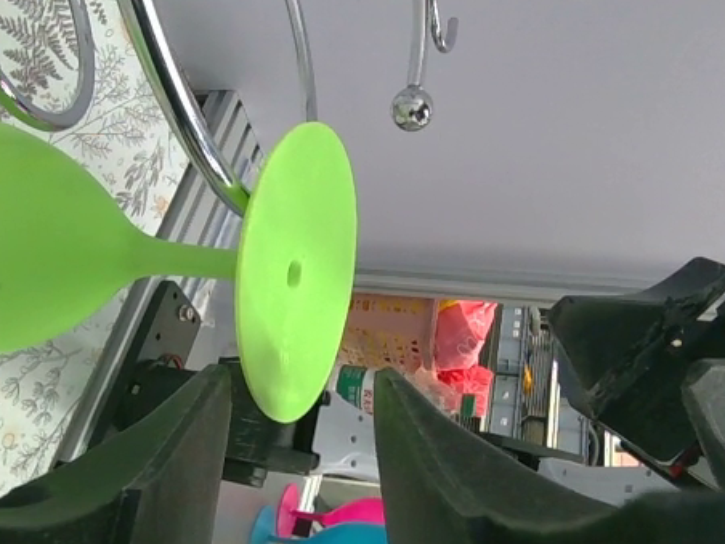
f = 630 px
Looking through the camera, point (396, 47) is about 54.8 centimetres away.
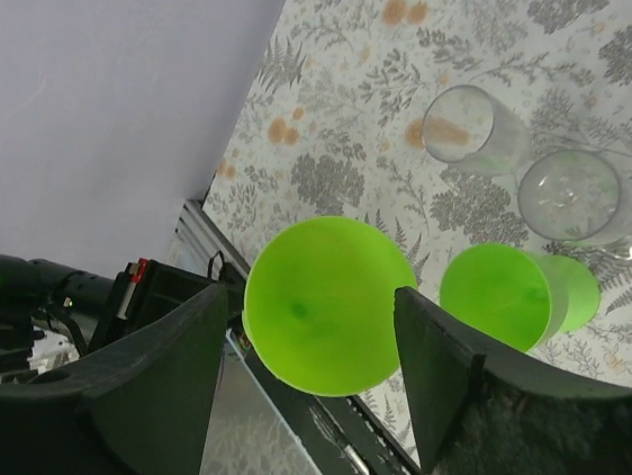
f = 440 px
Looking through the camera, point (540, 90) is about 46.0 centimetres away.
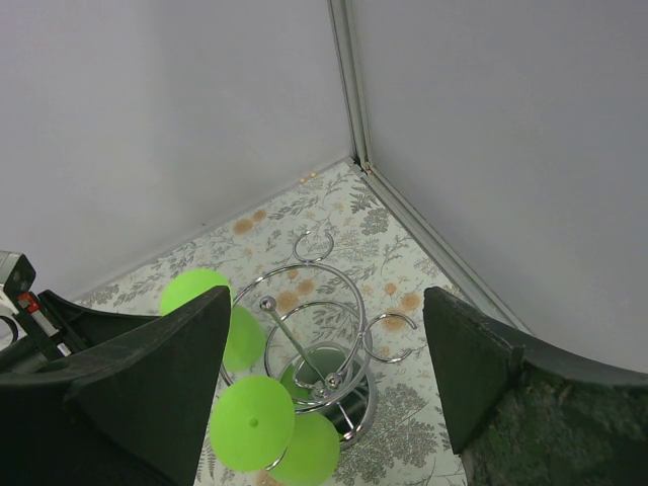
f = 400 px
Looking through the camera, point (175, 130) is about 64.8 centimetres away.
